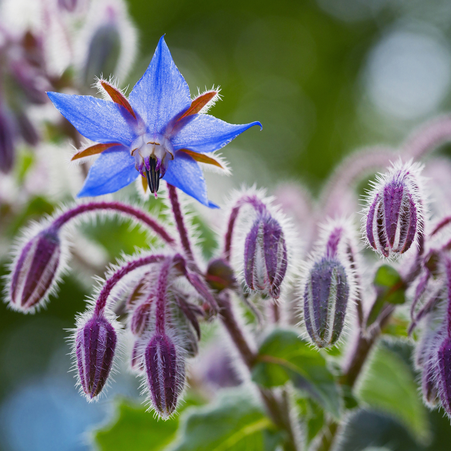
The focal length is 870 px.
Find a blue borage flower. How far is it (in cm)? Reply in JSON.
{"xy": [148, 132], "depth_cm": 10.6}
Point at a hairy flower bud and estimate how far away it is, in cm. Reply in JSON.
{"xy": [395, 210], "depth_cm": 10.0}
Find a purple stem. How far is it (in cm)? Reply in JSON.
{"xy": [114, 208], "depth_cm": 11.4}
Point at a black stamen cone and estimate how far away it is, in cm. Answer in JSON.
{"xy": [153, 177], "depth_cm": 10.6}
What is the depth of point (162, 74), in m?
0.10
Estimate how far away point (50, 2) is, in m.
0.16
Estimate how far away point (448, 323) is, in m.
0.10
